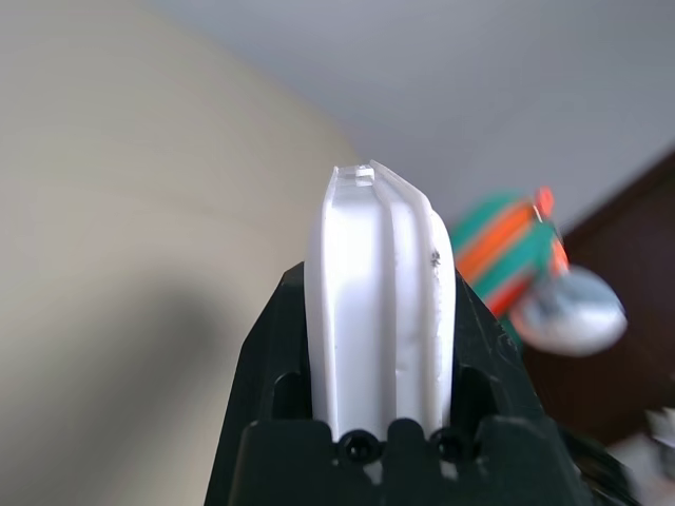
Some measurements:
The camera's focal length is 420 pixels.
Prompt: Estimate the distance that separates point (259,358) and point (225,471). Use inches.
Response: 0.9 inches

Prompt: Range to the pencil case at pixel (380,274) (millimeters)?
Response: Looks like 77 millimeters.

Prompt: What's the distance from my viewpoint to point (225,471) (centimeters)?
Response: It's about 6.0 centimeters away.

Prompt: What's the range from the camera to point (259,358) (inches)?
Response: Approximately 3.1 inches.

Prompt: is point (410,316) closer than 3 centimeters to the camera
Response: nope

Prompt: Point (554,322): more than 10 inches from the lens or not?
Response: yep

